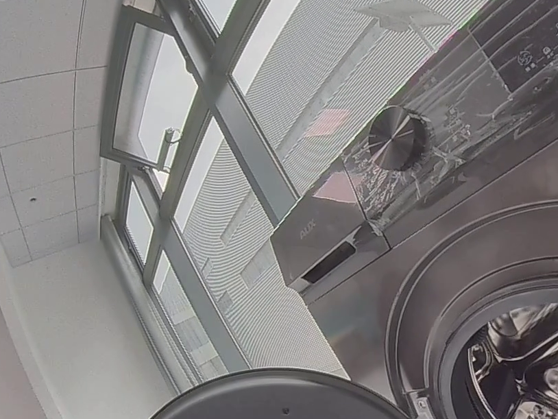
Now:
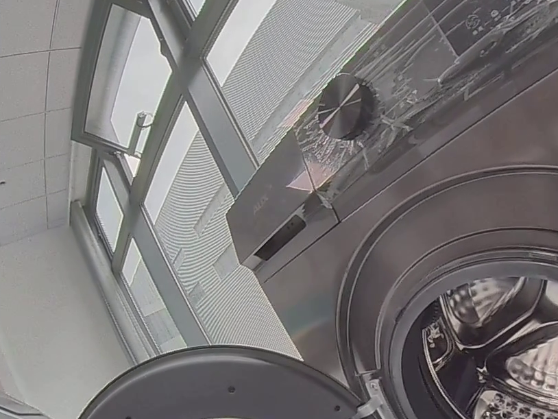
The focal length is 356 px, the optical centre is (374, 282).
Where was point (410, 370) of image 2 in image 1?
[458, 389]
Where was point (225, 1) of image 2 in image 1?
[249, 16]
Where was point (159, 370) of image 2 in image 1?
[215, 394]
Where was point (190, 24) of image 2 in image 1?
[214, 40]
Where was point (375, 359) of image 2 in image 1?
[423, 378]
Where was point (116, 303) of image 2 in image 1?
[147, 313]
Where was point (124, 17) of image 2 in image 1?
[147, 35]
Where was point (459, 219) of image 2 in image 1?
[510, 248]
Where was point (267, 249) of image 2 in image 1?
[315, 272]
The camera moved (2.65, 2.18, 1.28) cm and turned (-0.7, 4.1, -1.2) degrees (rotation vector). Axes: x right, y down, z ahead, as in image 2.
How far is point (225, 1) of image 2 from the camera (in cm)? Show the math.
Match in image 1: (249, 16)
Lens distortion: too large to triangulate
Depth by eye ≈ 126.6 cm
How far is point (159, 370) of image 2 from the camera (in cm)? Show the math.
Match in image 1: (215, 394)
Lens distortion: too large to triangulate
Depth by eye ≈ 36.4 cm
